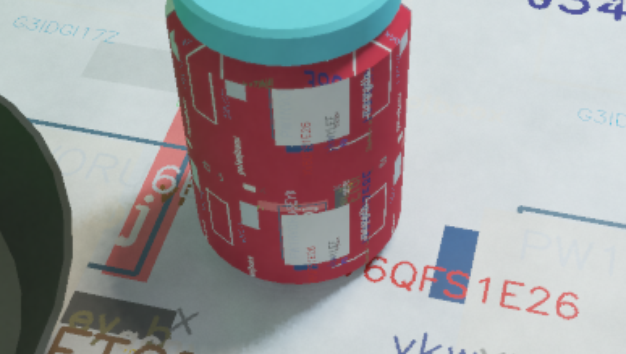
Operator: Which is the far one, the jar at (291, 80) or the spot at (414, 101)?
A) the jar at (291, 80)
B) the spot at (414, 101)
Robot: B)
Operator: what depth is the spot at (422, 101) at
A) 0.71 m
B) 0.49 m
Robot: B)
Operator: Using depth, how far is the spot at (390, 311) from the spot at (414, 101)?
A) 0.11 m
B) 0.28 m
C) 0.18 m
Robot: A)
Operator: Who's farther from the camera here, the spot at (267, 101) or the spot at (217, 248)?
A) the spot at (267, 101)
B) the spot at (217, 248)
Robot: B)
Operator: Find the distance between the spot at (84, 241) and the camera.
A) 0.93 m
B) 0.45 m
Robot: B)
